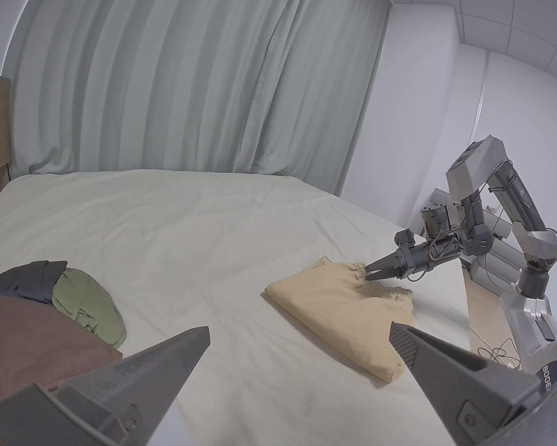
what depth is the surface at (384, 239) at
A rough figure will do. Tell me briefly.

74 cm, roughly.

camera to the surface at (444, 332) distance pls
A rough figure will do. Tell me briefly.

30 cm, roughly.

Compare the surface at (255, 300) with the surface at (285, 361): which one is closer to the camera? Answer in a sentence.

Pretty sure it's the surface at (285, 361).

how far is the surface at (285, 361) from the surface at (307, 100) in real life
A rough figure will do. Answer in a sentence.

That's roughly 170 cm.

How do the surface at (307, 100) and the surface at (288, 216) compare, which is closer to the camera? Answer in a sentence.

The surface at (288, 216) is nearer.

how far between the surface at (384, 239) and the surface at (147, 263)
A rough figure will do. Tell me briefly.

Around 81 cm, point to point.

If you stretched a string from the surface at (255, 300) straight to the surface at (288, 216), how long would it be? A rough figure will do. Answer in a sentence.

My estimate is 46 cm.

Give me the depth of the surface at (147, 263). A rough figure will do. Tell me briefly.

Somewhere near 33 cm.

